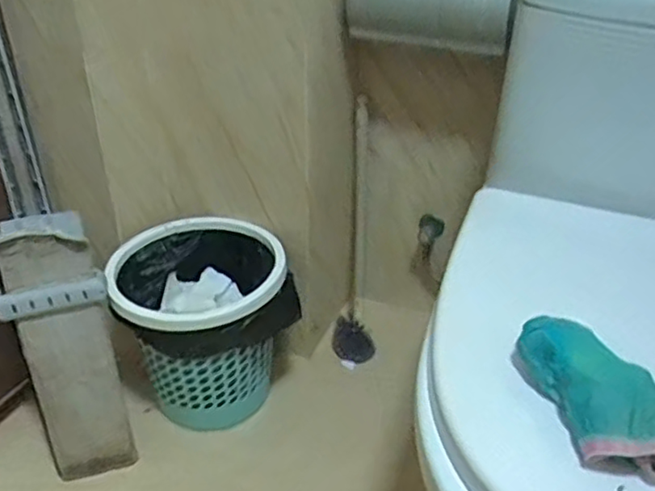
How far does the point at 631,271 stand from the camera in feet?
2.705

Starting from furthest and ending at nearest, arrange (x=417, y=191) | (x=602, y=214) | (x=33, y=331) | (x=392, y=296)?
(x=392, y=296)
(x=417, y=191)
(x=33, y=331)
(x=602, y=214)

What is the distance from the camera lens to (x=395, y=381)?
1107mm

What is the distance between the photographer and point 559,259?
2.832 ft

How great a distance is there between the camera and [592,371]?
524 millimetres

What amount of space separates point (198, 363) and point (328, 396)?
282 millimetres

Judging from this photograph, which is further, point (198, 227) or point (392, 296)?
point (392, 296)

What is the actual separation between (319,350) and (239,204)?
0.314 m

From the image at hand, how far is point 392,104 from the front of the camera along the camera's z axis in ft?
3.594

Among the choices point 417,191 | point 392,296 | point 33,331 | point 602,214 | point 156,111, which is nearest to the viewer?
point 602,214

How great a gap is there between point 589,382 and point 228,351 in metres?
0.564

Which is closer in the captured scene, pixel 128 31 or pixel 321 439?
pixel 128 31

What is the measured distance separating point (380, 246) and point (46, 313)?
0.606 metres

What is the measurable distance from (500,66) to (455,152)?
0.210m

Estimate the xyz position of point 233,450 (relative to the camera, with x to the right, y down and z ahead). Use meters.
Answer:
(-0.153, 0.335, 1.051)

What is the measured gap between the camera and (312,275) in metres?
1.101

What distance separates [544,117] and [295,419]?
0.647m

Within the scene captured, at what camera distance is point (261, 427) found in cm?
108.9

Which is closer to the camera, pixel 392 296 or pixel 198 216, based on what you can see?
pixel 198 216

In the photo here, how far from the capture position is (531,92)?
90.0cm

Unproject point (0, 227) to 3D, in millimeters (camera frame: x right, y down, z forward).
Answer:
(-427, -24, 853)

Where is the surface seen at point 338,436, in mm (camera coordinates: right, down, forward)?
(19, 318, 1062)

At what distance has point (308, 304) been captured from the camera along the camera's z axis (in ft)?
3.743
